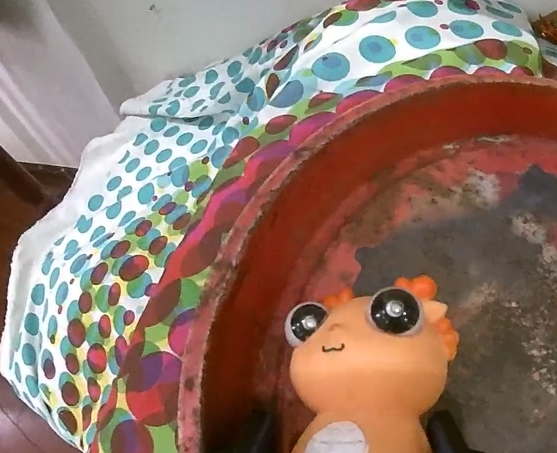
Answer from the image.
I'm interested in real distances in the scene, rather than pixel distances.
Point x=97, y=263 and point x=480, y=443 are 337 mm apart.
The camera's distance to point x=537, y=70 comes out to 202 mm.
The camera is separated from point x=190, y=367 by 111 mm.
